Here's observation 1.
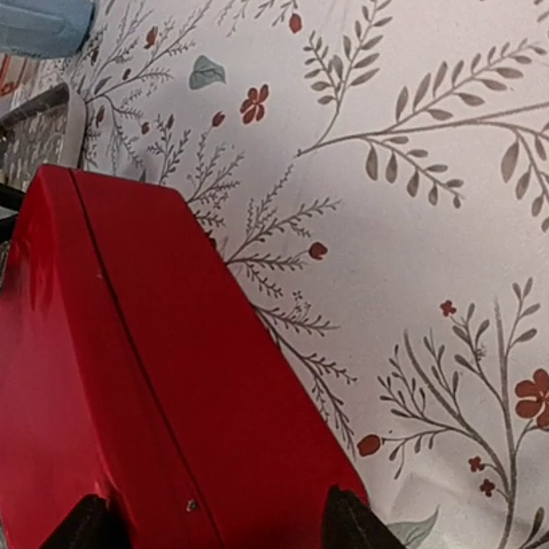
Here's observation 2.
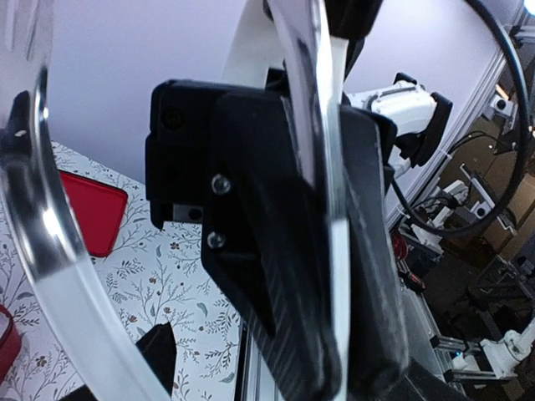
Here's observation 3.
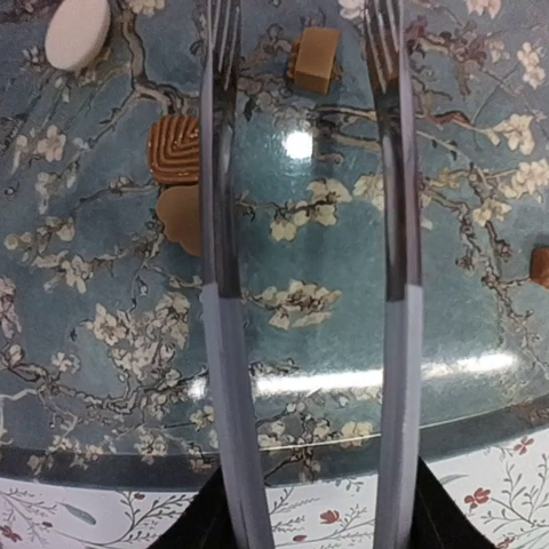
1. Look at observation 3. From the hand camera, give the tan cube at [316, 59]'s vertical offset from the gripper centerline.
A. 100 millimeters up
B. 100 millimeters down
A.
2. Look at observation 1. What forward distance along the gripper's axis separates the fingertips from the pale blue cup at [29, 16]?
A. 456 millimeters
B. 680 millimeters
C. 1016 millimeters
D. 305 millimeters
D.
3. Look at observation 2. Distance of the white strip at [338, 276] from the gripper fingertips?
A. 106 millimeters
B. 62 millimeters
B.
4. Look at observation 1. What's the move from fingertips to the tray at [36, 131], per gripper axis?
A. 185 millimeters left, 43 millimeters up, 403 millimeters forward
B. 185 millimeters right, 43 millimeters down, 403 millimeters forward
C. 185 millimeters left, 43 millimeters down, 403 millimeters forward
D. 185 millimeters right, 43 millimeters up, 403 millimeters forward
A.
